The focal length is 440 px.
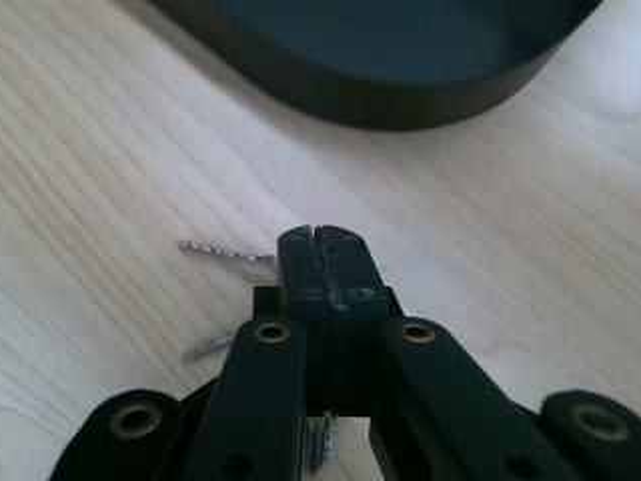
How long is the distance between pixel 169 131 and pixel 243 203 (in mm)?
38

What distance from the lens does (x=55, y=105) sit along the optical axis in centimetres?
14.7

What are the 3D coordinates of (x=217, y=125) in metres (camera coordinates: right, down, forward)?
(-0.036, -0.041, 0.151)

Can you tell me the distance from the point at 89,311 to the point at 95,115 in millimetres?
69

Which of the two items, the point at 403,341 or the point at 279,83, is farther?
the point at 279,83

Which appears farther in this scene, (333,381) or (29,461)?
(29,461)

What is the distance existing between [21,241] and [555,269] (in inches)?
6.96

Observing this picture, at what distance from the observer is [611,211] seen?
0.156 metres

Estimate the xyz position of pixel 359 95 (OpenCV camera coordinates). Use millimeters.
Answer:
(12, -44, 134)

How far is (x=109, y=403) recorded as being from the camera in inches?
2.27

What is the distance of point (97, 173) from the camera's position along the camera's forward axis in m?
0.143

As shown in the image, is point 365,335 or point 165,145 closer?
point 365,335

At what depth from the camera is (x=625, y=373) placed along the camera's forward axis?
144mm

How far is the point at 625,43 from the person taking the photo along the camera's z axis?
6.81 inches

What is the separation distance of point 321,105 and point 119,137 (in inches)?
2.80

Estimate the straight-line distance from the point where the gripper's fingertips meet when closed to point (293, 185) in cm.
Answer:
4.4

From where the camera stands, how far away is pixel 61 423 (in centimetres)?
12.5

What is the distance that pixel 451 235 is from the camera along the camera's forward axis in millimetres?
149

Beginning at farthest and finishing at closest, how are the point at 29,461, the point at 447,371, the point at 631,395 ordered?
1. the point at 631,395
2. the point at 29,461
3. the point at 447,371

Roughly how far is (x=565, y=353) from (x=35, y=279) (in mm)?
171

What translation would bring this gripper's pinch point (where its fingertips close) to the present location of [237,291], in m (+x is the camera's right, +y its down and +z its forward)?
(-0.025, 0.010, 0.025)

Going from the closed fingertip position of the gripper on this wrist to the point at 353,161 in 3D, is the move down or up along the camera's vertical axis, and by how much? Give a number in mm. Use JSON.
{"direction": "up", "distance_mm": 34}

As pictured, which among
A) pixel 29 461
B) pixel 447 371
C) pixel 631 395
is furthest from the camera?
pixel 631 395

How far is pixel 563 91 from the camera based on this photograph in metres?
0.166

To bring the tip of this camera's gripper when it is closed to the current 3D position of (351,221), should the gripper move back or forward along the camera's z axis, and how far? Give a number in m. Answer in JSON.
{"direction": "forward", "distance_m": 0.034}

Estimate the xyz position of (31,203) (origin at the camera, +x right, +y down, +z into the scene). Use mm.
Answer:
(-98, -13, 139)

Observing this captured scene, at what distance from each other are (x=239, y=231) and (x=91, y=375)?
0.211 ft
